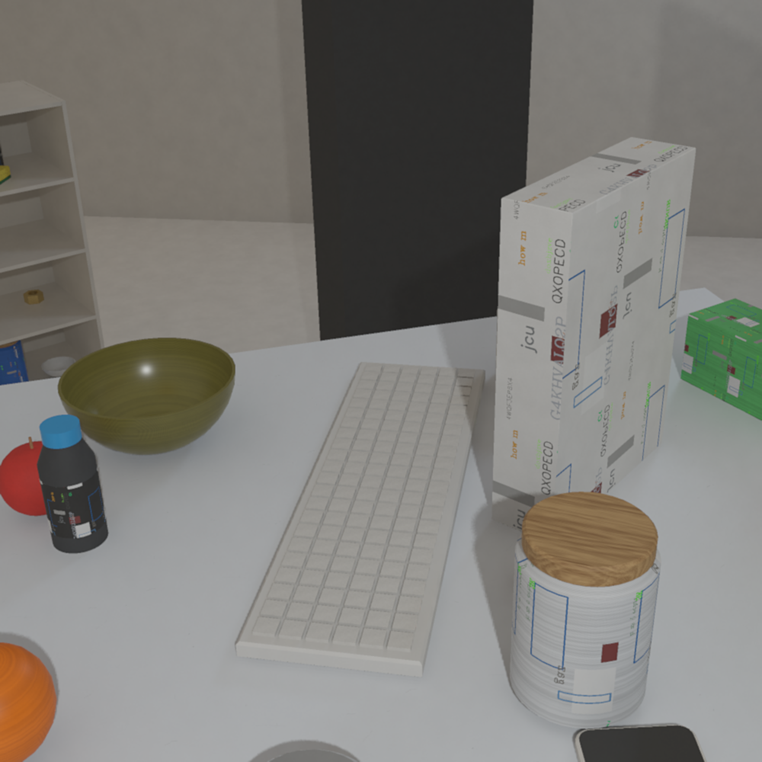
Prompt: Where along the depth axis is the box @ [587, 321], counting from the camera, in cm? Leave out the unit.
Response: 78.9

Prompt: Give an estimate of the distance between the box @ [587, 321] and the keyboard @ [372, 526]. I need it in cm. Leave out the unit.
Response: 23.3

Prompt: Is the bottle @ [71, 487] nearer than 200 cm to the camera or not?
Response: yes

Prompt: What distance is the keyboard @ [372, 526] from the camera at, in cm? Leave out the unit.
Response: 85.2

